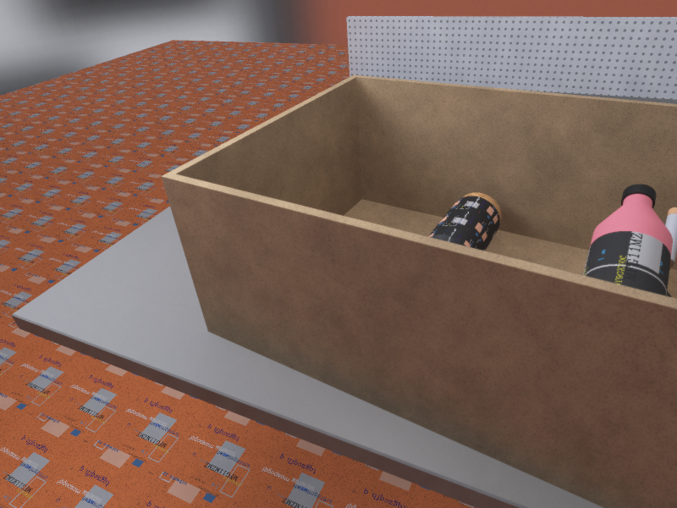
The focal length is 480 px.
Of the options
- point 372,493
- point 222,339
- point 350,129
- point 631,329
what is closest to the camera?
point 631,329

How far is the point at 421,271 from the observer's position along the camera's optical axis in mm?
381

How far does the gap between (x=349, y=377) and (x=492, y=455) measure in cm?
15.6

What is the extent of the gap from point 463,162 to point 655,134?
247mm

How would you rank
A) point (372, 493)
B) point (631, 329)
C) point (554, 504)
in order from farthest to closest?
point (372, 493) > point (554, 504) > point (631, 329)

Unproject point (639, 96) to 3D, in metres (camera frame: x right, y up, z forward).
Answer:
(0.768, 0.403, 1.235)

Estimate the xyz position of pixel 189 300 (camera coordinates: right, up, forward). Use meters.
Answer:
(-0.209, -0.065, 0.681)

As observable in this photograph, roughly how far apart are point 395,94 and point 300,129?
0.566ft

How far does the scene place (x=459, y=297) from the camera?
0.374 meters

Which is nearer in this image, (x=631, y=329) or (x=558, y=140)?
(x=631, y=329)

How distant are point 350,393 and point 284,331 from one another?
0.098m

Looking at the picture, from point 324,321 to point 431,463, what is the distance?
0.167 meters

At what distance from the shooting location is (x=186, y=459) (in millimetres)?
1234

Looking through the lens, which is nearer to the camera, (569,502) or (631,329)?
(631,329)

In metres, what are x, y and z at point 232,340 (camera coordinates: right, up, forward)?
(-0.133, -0.108, 0.604)

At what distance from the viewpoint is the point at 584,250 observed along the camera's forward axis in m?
0.709

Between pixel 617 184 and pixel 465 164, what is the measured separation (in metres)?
0.207

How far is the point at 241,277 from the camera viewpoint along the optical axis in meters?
0.519

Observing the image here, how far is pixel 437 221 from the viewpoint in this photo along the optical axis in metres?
0.803

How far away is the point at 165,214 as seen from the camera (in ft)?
2.930

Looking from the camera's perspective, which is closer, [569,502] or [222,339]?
[569,502]

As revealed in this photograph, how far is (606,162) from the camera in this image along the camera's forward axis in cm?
63.3

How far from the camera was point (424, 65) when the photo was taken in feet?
4.675
